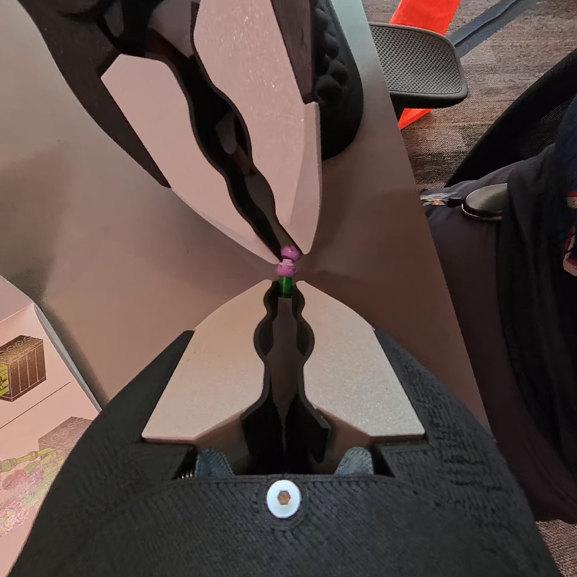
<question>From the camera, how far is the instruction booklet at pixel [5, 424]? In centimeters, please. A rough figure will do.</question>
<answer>12 centimeters.</answer>
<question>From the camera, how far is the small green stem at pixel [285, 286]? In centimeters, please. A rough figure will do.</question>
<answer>13 centimeters.</answer>
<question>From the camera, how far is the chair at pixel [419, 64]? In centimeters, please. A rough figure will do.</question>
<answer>32 centimeters.</answer>
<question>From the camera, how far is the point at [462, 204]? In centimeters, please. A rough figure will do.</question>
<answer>21 centimeters.</answer>
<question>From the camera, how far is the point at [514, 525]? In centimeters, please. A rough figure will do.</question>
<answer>5 centimeters.</answer>
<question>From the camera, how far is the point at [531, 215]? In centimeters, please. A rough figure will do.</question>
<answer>17 centimeters.</answer>
